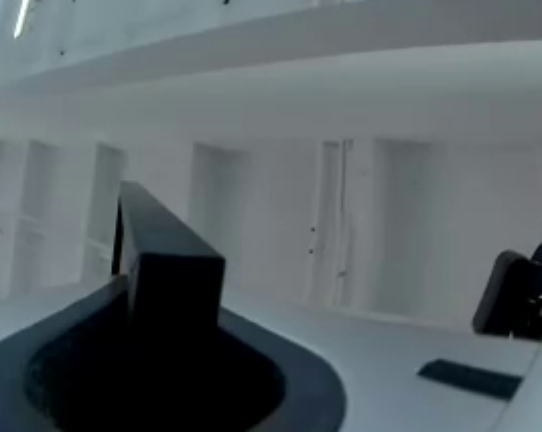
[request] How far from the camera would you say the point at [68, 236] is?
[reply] 3.688 meters
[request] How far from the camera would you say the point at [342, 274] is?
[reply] 2.542 meters
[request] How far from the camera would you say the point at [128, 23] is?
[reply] 3.348 meters
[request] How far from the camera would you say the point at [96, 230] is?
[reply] 3.536 meters
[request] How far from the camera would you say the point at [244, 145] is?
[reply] 2.884 meters
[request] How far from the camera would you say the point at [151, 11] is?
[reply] 3.240 meters
